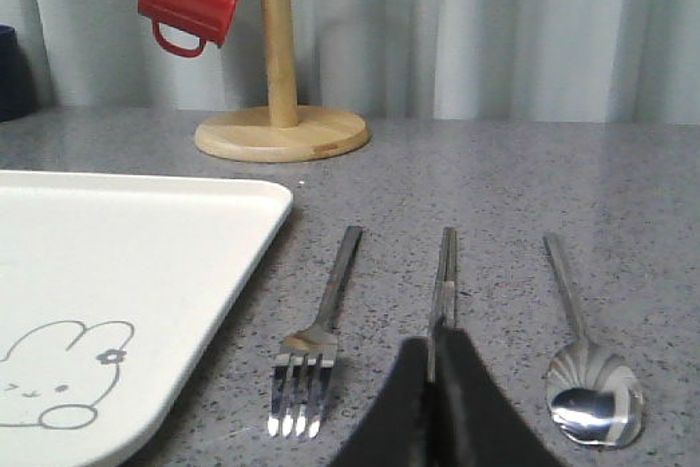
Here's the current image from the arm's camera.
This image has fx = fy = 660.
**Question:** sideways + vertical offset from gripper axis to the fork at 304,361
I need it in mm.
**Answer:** The gripper should go 51 millimetres to the left and 80 millimetres down.

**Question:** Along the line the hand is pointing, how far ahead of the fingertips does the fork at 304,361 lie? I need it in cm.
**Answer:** Still 12.5 centimetres.

